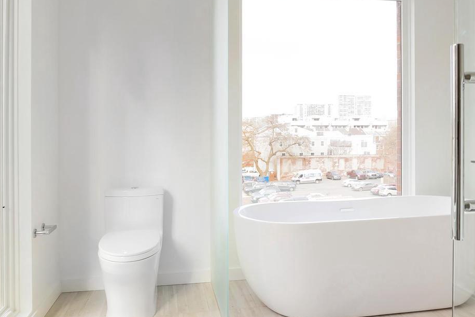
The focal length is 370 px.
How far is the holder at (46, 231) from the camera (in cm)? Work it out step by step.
Endpoints: (33, 231), (57, 226)
Physical size ≈ 14.5 cm
Size in the image = √((57 - 33)² + (231 - 226)²) = 25 px
Depth = focal length · physical size / size in the image = 370 · 14.5 / 25 = 214.6 cm
